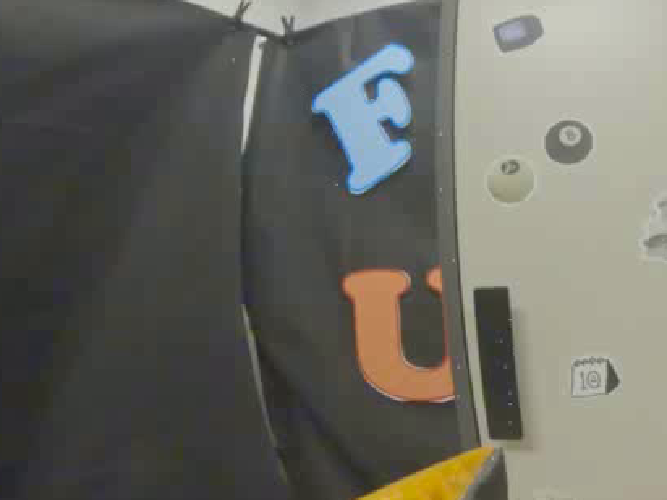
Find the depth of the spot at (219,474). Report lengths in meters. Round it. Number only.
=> 1.3
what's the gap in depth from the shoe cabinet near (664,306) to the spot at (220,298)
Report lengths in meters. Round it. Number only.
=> 1.1
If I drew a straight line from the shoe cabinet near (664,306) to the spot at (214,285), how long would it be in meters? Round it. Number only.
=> 1.2
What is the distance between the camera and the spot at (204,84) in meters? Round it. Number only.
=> 1.5
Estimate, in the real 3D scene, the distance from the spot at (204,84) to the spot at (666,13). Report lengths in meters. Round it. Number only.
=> 1.3
